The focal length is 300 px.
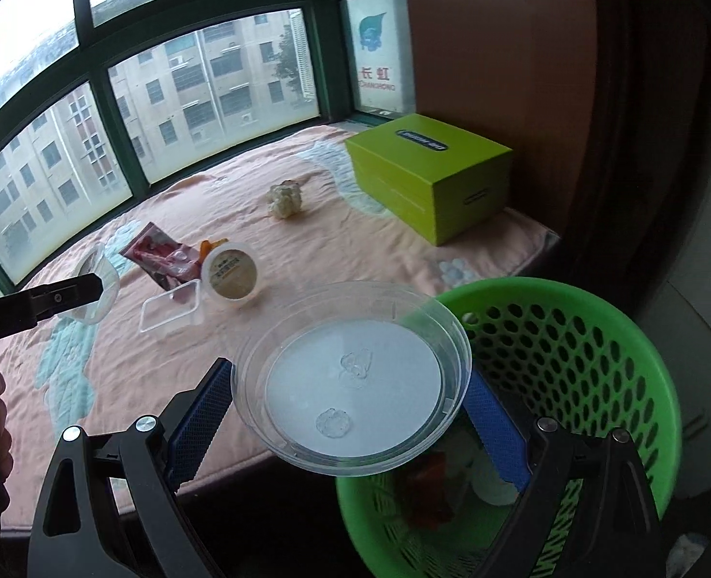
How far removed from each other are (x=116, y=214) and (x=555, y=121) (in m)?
0.953

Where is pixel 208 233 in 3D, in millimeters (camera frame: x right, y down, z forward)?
(-240, -90, 441)

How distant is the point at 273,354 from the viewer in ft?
0.408

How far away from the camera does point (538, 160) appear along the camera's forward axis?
0.303 meters

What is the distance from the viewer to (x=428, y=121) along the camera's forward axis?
1.298 feet

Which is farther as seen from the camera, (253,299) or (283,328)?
(253,299)

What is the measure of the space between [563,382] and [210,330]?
1.278 ft

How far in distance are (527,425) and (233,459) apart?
0.717 feet

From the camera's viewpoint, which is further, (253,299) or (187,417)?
(253,299)

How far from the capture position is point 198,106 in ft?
1.980

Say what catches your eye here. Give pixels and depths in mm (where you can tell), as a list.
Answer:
- lid [354,379]: 116 mm
- green basket [634,354]
- bed [296,258]: 362 mm
- clear tray [171,306]

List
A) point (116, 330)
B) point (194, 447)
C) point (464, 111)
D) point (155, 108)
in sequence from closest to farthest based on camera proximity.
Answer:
point (194, 447) → point (116, 330) → point (464, 111) → point (155, 108)

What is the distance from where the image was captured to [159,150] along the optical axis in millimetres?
610

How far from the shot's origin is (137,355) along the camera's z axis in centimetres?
28.0

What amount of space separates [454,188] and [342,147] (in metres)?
0.411

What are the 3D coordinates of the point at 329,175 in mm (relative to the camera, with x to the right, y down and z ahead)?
(-46, -206, 516)

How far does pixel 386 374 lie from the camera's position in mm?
116

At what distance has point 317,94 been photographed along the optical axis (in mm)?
768
